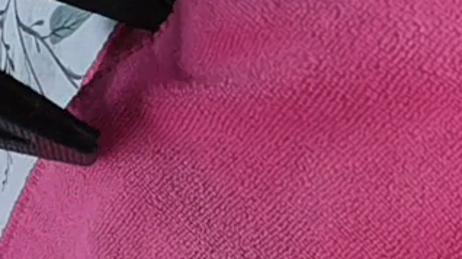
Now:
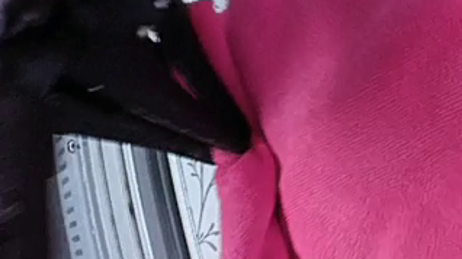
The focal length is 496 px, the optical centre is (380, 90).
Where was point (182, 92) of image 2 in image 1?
moved
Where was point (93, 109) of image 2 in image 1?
moved
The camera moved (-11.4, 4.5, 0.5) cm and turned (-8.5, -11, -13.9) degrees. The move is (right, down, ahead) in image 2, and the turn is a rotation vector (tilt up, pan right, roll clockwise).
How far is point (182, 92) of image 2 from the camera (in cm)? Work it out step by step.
In image 1: it moved, so can't triangulate
Estimated depth ≈ 15.3 cm
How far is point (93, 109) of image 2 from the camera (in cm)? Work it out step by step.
In image 1: it moved, so can't triangulate
Estimated depth ≈ 14.3 cm
